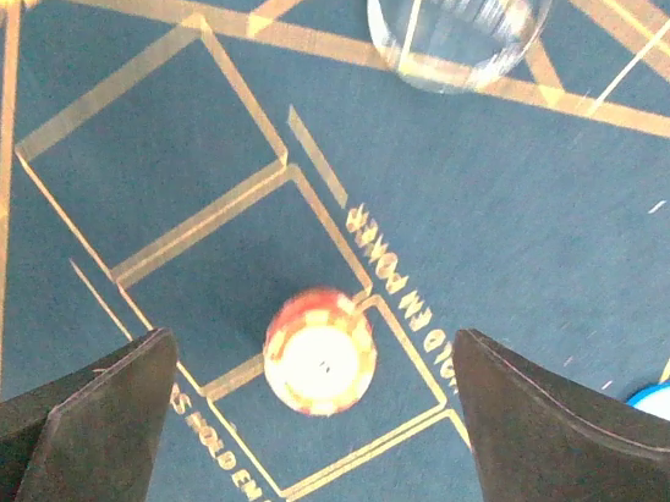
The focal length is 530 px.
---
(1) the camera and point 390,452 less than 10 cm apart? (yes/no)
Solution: no
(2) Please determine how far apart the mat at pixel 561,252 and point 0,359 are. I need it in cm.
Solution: 24.2
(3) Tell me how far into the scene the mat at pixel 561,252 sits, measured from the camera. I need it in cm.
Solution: 21.4
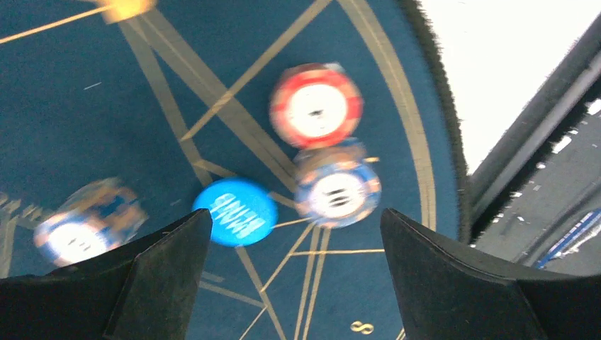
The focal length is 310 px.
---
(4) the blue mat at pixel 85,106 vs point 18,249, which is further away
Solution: point 18,249
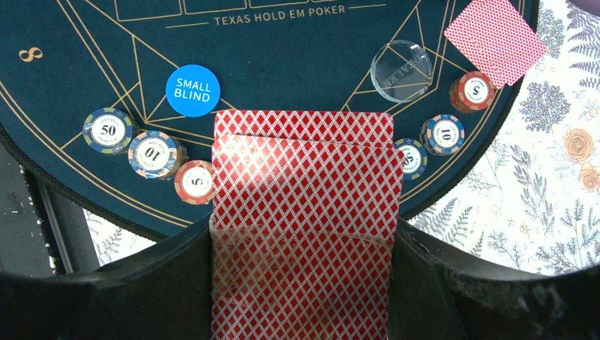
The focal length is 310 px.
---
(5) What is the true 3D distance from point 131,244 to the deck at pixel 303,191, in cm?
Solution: 25.1
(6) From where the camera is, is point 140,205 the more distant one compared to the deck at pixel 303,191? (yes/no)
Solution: yes
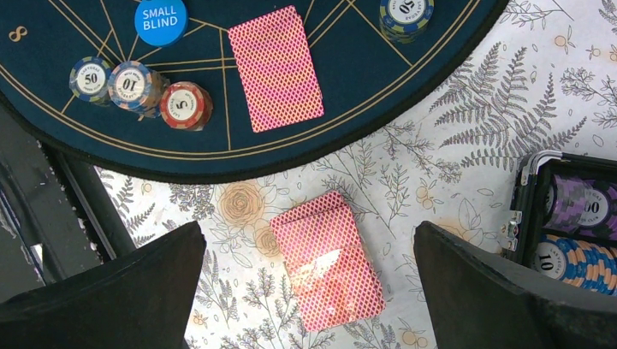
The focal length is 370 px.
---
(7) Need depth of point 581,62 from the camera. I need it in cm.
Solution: 28.7
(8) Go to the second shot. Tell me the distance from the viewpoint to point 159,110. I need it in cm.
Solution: 16.4
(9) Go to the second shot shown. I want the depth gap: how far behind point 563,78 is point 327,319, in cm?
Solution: 8.1
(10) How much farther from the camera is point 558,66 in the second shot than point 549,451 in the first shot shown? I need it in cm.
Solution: 7.5
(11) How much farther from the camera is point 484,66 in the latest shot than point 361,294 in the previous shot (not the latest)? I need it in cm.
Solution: 19.1
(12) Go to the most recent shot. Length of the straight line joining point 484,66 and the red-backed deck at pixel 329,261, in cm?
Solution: 20.0
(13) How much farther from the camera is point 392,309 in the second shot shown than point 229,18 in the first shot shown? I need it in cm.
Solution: 4.3
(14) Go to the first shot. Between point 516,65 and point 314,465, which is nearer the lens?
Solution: point 516,65
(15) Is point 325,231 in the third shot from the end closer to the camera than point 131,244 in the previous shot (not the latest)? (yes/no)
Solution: yes
